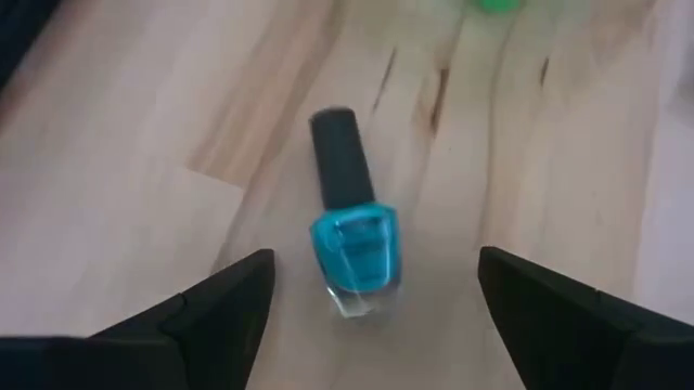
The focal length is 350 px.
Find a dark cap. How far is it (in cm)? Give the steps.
Pixel: (341, 158)
Edges: (317, 163), (363, 152)
Size in pixels = √((363 - 317)² + (163 - 152)²) = 47 px
Physical size ≈ 1.6 cm
Depth = focal length × physical size / size in pixels = 350 × 1.6 / 47 = 11.9 cm
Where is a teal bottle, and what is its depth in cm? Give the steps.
Pixel: (355, 233)
Edges: (342, 108), (363, 314)
Size in pixels = √((363 - 342)² + (314 - 108)²) = 207 px
Physical size ≈ 6.7 cm
Depth = focal length × physical size / size in pixels = 350 × 6.7 / 207 = 11.3 cm
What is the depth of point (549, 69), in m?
0.13
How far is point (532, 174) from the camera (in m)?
0.12
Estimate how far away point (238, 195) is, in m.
0.12
